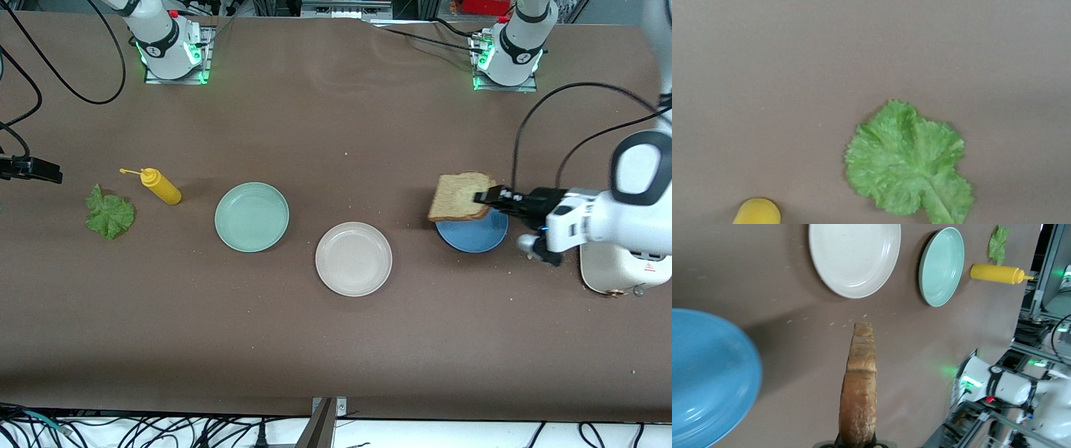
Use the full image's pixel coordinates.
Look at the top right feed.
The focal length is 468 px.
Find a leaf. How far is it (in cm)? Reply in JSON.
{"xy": [908, 170], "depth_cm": 49.5}
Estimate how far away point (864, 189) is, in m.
0.51
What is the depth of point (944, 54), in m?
0.47
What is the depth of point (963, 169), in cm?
51.1
